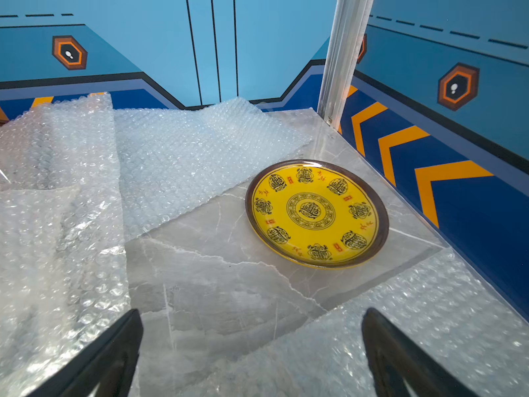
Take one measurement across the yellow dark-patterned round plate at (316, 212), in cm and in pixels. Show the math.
True span ≈ 15.6 cm
Edge pixels: (246, 196), (388, 232)
Apparent span = √((388 − 246)² + (232 − 196)²) = 146 px
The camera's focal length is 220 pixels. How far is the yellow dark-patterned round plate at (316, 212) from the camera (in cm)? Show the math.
Depth = focal length × true span / apparent span = 220 × 15.6 / 146 = 23.5 cm
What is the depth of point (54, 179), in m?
0.222
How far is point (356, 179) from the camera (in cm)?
28.0
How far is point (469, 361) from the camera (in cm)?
15.9
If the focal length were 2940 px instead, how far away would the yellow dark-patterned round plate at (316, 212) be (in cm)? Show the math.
Depth = focal length × true span / apparent span = 2940 × 15.6 / 146 = 314.1 cm
